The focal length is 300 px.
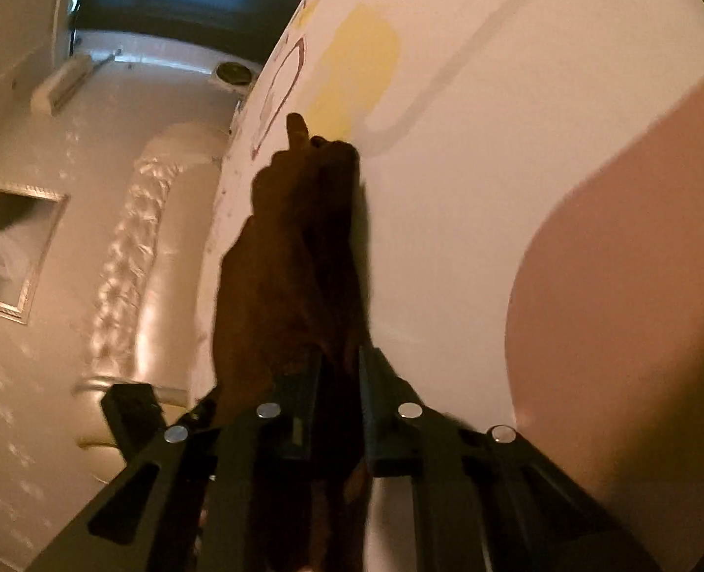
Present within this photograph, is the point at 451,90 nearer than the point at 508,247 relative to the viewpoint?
No

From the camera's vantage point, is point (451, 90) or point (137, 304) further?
point (137, 304)

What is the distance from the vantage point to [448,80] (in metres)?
0.094

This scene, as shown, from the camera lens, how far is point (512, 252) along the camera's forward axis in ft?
0.227

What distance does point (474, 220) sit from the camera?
81mm

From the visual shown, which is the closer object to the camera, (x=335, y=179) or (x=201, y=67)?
(x=335, y=179)

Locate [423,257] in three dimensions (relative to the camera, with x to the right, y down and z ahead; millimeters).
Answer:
(24, -9, 99)

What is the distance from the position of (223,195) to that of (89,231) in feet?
3.471

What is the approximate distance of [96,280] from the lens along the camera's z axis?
1.079 metres

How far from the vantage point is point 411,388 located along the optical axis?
90 millimetres

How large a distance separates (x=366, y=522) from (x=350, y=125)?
206mm

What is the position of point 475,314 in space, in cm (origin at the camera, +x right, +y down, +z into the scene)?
(3.4, 0.8, 7.7)

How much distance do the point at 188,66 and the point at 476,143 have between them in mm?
3310

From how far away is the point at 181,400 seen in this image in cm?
95.7

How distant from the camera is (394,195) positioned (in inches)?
4.65

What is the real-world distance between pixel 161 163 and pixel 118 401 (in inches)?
63.92

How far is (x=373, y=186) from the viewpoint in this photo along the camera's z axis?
132mm

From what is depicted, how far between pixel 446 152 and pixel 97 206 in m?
2.000

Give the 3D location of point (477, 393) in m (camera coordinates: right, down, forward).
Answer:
(0.033, 0.028, 0.071)

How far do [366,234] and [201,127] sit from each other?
1976 millimetres

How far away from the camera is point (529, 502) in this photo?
4.2 cm

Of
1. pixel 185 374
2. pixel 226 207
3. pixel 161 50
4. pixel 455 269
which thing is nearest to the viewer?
pixel 455 269

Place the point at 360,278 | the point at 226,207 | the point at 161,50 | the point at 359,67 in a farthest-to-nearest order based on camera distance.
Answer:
the point at 161,50 > the point at 226,207 > the point at 359,67 > the point at 360,278
